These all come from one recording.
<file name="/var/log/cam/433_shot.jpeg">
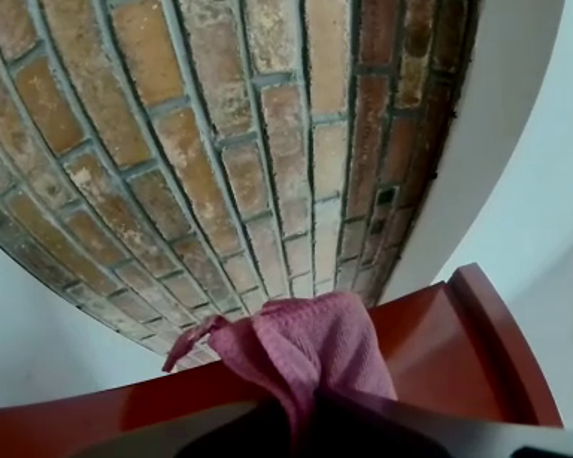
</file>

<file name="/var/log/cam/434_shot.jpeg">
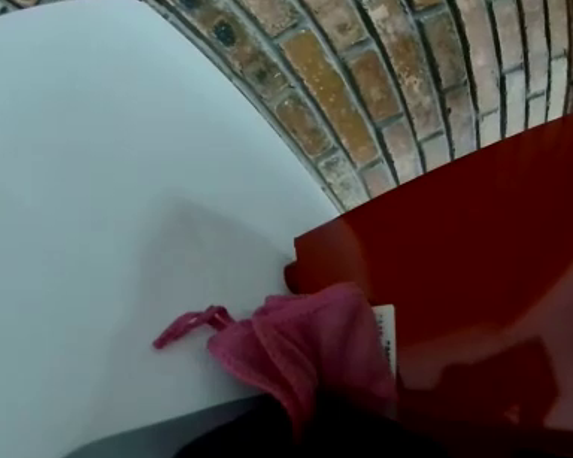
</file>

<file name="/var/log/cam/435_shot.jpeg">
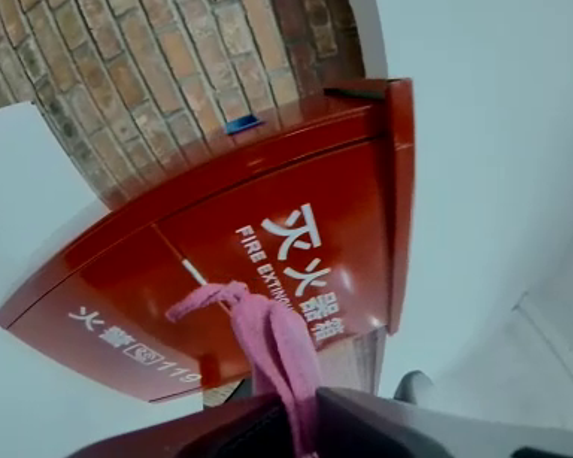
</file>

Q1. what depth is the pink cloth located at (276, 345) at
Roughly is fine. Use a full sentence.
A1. Measured from the camera, the pink cloth located at (276, 345) is 9 cm away.

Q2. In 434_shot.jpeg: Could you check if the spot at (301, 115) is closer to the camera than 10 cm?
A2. no

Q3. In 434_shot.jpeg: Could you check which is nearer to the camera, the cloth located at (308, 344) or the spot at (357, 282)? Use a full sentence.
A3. Out of the cloth located at (308, 344) and the spot at (357, 282), closest to the camera is the cloth located at (308, 344).

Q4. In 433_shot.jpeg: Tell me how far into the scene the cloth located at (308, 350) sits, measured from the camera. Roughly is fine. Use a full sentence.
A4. The cloth located at (308, 350) appears at a camera distance of 10 cm.

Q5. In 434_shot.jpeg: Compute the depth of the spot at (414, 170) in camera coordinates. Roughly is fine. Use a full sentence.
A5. The spot at (414, 170) appears at a camera distance of 40 cm.

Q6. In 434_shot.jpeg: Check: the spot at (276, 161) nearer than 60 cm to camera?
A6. yes

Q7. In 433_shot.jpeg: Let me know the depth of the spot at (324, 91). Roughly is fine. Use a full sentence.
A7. From the lens, the spot at (324, 91) is about 26 cm away.

